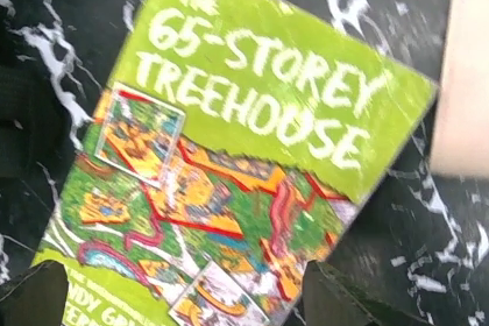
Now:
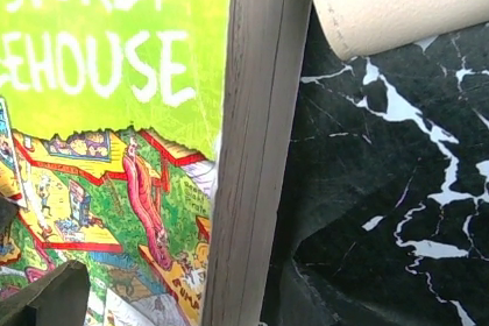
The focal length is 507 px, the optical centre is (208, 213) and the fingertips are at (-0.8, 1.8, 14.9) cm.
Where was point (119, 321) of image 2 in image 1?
[209, 285]
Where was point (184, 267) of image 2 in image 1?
[298, 258]
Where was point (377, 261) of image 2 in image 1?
[391, 283]
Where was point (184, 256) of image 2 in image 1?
[302, 251]
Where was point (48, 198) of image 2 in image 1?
[187, 187]
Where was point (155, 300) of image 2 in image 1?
[255, 275]
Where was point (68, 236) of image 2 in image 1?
[191, 217]
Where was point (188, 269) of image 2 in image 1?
[301, 260]
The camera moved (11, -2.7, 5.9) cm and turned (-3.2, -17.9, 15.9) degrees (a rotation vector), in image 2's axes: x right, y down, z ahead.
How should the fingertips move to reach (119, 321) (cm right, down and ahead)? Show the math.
In image 1: (209, 285)
Lens distortion: small
With the camera's turn undone = (209, 285) rotated by (3.2, 17.9, -15.9) degrees = (388, 234)
Parallax in x = 388 - 119 = 269 px
Pixels from centre = 388 - 208 = 180 px
Depth = (focal length · move right - pixels from centre · move ahead) / parallax = (507 · 11 - 180 · 5.9) / 269 = (5577 - 1062) / 269 = 4515 / 269 = 16.8 cm
Right of the camera = (x - centre x) · depth / focal length = (119 - 208) · 16.8 / 507 = -2.9 cm
Down from the camera = (y - centre y) · depth / focal length = (321 - 213) · 16.8 / 507 = 3.6 cm
Offset = (right, down, depth) - fingertips = (-2.9, 3.6, 16.8) - (-0.8, 1.8, 14.9) = (-2.1, 1.8, 1.9) cm
Would closing now pinch that exact spot? no
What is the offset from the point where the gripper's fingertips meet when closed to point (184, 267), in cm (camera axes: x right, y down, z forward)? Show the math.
In image 1: (298, 258)
Lens distortion: small
With the camera's turn undone = (298, 258) rotated by (3.2, 17.9, -15.9) degrees = (481, 180)
Parallax in x = 481 - 184 = 297 px
Pixels from centre = 481 - 208 = 273 px
Depth = (focal length · move right - pixels from centre · move ahead) / parallax = (507 · 11 - 273 · 5.9) / 297 = (5577 - 1610.7) / 297 = 3966.3 / 297 = 13.4 cm
Right of the camera = (x - centre x) · depth / focal length = (184 - 208) · 13.4 / 507 = -0.6 cm
Down from the camera = (y - centre y) · depth / focal length = (267 - 213) · 13.4 / 507 = 1.4 cm
Offset = (right, down, depth) - fingertips = (-0.6, 1.4, 13.4) - (-0.8, 1.8, 14.9) = (0.2, -0.4, -1.5) cm
Would closing now pinch that exact spot? maybe
